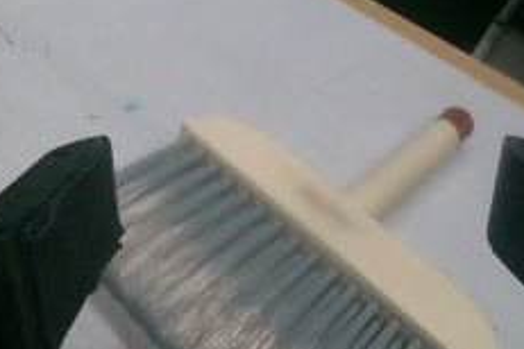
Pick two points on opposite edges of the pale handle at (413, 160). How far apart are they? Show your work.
Physical size ~ 2.2 cm
Endpoints: (400, 146), (427, 176)
Size in the image = sqrt((427 - 400)**2 + (176 - 146)**2) = 40 px
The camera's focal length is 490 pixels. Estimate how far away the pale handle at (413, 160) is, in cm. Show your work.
Depth = focal length * physical size / size in the image = 490 * 2.2 / 40 = 26.9 cm
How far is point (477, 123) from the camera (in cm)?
35.5
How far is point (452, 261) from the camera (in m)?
0.240
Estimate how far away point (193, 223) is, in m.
0.190
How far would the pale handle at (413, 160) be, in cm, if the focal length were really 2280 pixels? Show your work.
Depth = focal length * physical size / size in the image = 2280 * 2.2 / 40 = 125.4 cm
